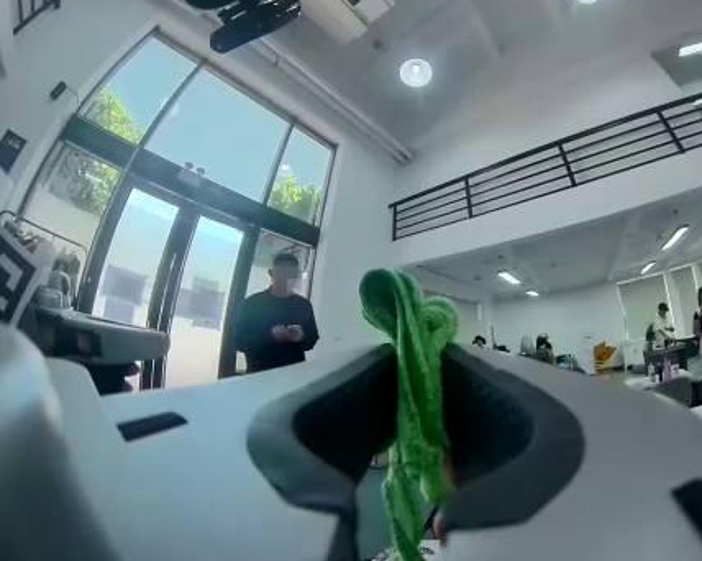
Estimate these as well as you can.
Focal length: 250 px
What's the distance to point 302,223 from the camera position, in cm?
Around 352.6cm
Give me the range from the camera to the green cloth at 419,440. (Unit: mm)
Around 95mm
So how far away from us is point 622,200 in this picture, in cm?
Around 145.7cm
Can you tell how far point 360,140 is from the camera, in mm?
Around 4069mm
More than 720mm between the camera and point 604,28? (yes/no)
Yes
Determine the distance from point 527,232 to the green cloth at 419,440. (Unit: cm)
Around 304.2cm
